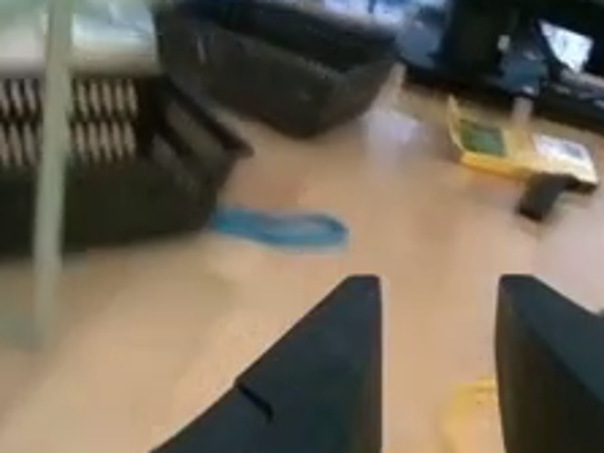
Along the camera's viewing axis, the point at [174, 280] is 41.8 centimetres out.
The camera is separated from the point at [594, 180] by 60.5 centimetres.
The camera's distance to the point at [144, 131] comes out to 49.9 centimetres.
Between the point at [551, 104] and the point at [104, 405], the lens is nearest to the point at [104, 405].
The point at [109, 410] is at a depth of 33.8 centimetres.
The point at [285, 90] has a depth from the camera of 57.4 centimetres.
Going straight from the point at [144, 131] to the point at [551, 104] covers 37.1 centimetres.
